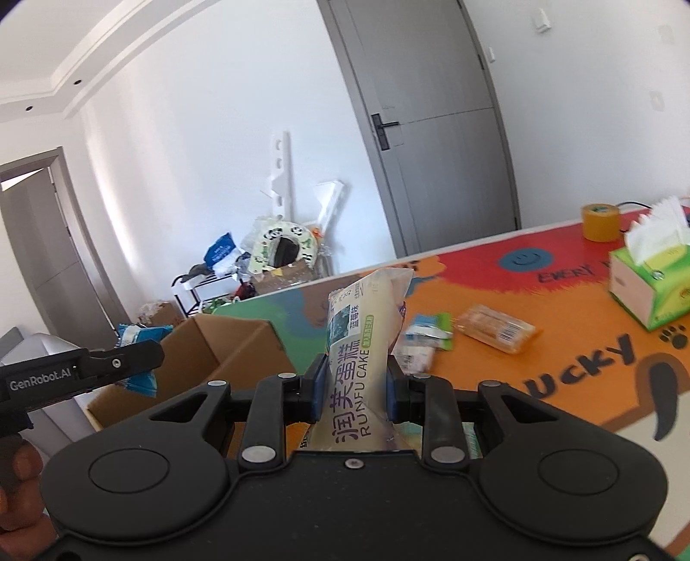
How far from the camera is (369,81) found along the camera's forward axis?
1.62 meters

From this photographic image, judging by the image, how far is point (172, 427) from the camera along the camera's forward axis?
0.06 m

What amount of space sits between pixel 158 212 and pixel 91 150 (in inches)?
38.31

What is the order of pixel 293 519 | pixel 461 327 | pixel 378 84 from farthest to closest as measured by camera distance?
pixel 378 84 → pixel 461 327 → pixel 293 519

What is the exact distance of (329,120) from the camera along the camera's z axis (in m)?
1.74

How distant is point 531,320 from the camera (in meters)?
0.34

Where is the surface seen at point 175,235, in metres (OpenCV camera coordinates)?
(-1.333, -0.368, 2.133)

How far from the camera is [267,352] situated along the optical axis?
302 mm

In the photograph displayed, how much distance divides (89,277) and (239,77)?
6.739 ft

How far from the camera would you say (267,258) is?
1784 millimetres

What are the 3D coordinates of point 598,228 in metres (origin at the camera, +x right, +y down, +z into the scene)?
(0.418, -0.096, 0.429)

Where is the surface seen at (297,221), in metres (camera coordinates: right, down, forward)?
(-0.351, -0.398, 1.980)

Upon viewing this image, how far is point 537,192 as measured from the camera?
4.834 feet

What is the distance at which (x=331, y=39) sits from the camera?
151.0 centimetres

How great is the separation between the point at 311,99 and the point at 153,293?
2.00m

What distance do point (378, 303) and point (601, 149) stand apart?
3.797 ft

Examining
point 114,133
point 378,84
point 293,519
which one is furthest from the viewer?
point 114,133

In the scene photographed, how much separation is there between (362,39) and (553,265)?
70.68 inches

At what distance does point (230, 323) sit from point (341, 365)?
0.860 feet

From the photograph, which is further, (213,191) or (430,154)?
(213,191)

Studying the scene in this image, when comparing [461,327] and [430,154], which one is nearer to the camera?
[461,327]

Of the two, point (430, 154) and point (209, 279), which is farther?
point (209, 279)

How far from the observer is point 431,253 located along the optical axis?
2.008ft
